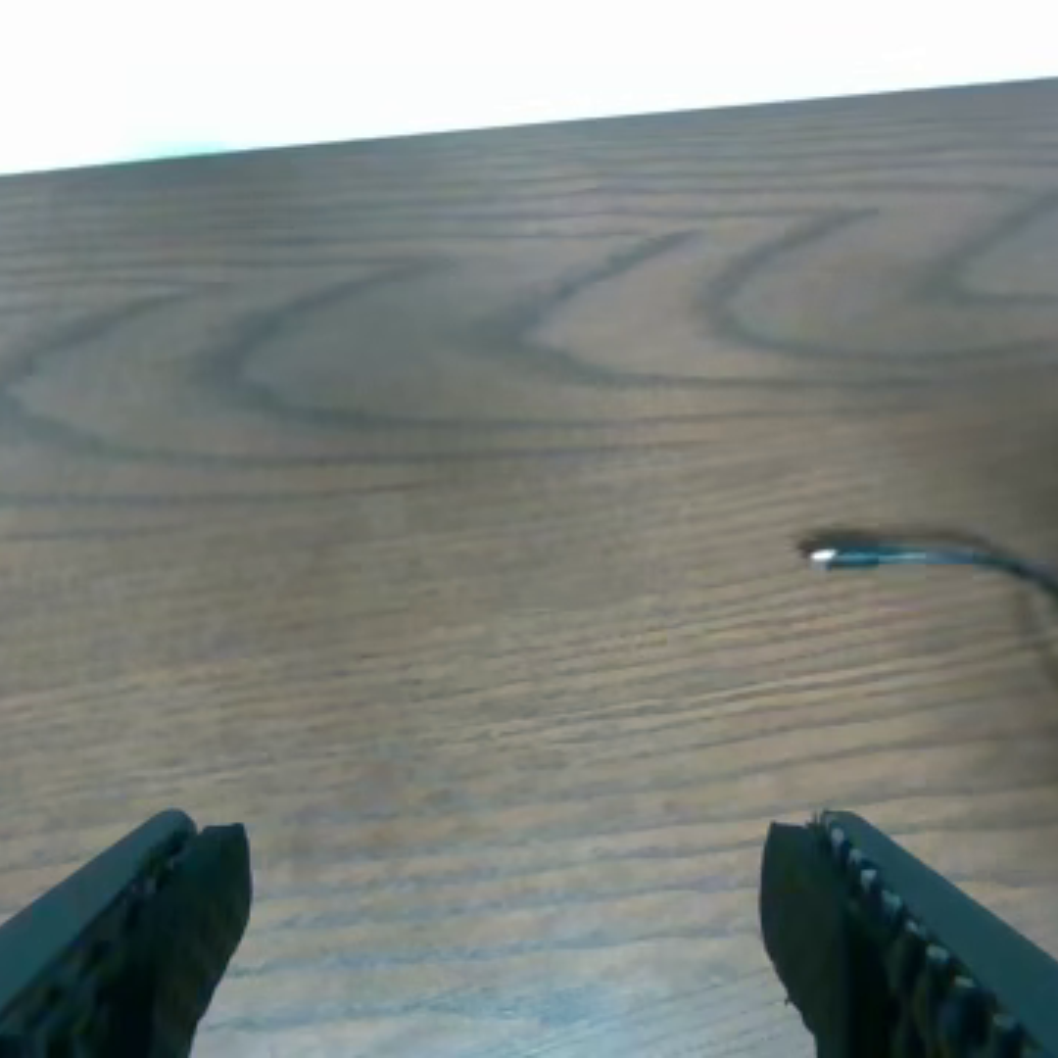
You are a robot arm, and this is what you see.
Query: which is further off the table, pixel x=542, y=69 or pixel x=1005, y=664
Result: Pixel x=542, y=69
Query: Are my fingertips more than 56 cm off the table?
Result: Nope
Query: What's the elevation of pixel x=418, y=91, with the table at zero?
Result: About 2.3 cm
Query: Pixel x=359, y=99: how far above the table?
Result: About 2.2 cm
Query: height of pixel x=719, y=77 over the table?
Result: About 1.7 cm
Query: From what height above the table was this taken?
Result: About 34.0 cm
